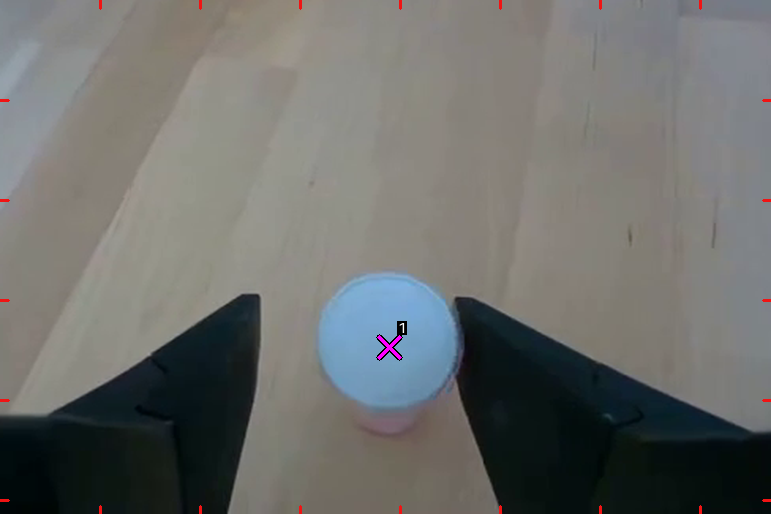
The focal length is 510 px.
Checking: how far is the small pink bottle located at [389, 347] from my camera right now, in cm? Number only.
9.6
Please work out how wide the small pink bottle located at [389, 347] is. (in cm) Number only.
2.7
